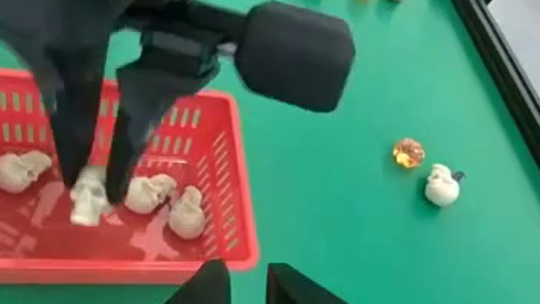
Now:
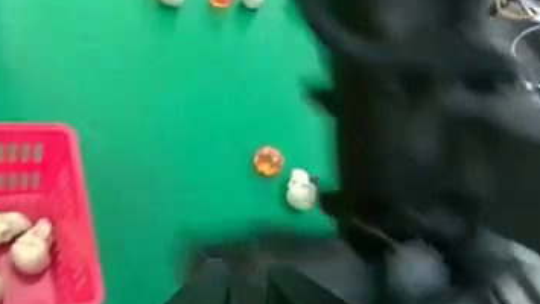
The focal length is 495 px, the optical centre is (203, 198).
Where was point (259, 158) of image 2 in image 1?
[399, 150]
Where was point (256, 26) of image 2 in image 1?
[399, 18]
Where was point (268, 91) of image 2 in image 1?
[410, 84]
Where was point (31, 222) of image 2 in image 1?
[180, 186]
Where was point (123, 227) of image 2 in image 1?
[263, 200]
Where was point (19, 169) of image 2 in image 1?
[175, 132]
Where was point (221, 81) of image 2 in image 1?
[363, 69]
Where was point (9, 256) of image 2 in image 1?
[162, 214]
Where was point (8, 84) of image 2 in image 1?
hidden
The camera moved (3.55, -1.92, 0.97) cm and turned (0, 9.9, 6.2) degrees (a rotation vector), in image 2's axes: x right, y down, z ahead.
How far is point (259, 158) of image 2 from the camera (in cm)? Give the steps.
Same point in image 1: (399, 150)
Lens distortion: small
Without the rotation = (399, 150) rotated by (0, -9.9, -6.2) degrees = (300, 137)
Disparity in x = 300 - 259 = 41 px
Pixels from centre = 300 - 203 = 97 px
Depth = (focal length * move right - pixels from centre * move ahead) / disparity = (495 * 3.55 - 97 * 0.97) / 41 = (1757.25 - 94.09) / 41 = 1663.16 / 41 = 40.6 cm
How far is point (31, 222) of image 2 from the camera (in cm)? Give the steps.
Same point in image 1: (180, 186)
Lens distortion: small
Without the rotation = (180, 186) rotated by (0, -9.9, -6.2) degrees = (92, 193)
Disparity in x = 92 - 31 = 61 px
Pixels from centre = 92 - 203 = -111 px
Depth = (focal length * move right - pixels from centre * move ahead) / disparity = (495 * 3.55 - (-111) * 0.97) / 61 = (1757.25 - (-107.67)) / 61 = 1864.92 / 61 = 30.6 cm
